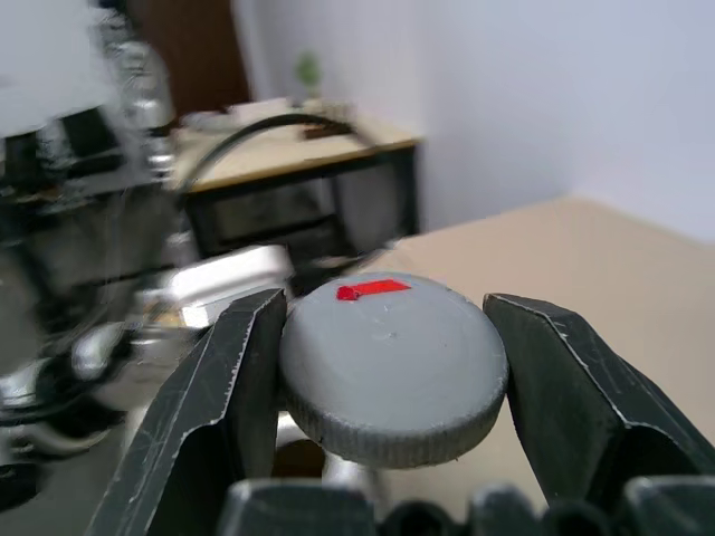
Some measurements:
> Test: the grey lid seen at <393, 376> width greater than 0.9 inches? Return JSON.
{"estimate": true}
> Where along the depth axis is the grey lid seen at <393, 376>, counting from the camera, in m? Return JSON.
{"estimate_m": 0.081}
